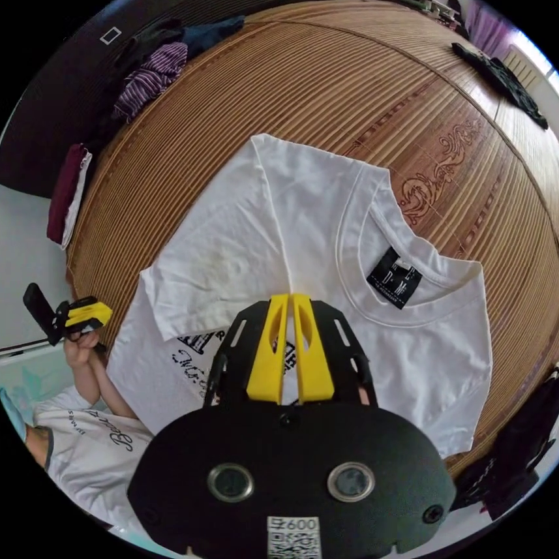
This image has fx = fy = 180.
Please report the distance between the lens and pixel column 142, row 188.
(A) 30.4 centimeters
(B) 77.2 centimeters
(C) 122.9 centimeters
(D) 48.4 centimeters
(A) 30.4 centimeters
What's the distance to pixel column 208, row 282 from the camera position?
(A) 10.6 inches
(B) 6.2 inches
(A) 10.6 inches
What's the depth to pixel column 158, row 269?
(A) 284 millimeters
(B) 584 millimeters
(A) 284 millimeters
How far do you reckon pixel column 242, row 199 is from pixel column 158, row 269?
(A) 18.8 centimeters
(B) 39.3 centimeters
(A) 18.8 centimeters
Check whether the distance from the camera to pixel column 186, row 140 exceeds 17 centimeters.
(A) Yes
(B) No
(A) Yes
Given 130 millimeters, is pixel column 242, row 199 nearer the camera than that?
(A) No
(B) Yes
(A) No
